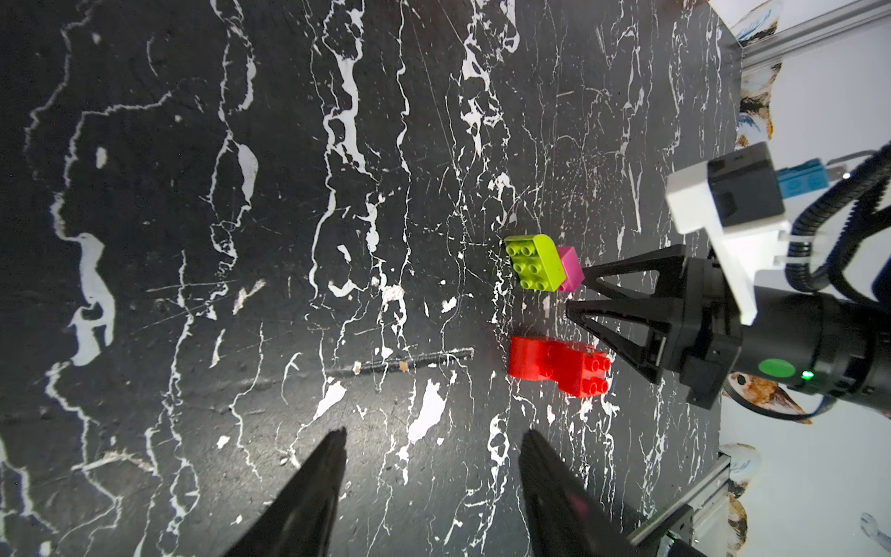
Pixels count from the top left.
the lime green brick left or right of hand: right
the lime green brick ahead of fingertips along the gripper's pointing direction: 16 cm
